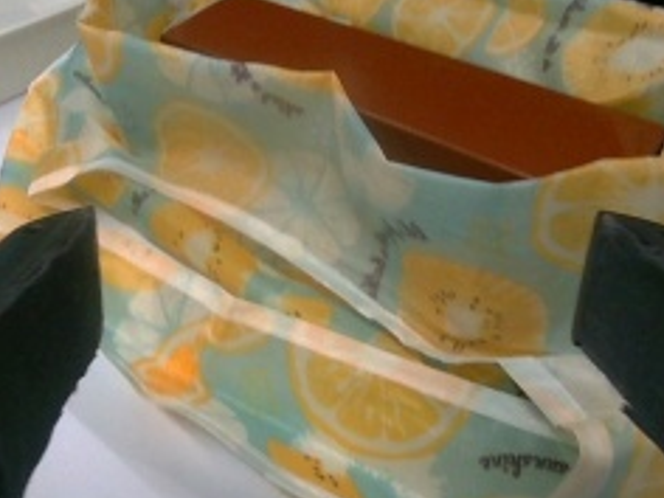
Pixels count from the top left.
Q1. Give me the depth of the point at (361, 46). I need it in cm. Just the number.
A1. 23.5

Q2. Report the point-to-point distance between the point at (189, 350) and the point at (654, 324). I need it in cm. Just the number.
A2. 13.7

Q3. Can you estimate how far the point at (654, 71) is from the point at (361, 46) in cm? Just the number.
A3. 10.0

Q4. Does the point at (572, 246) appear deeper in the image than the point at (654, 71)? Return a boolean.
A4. False

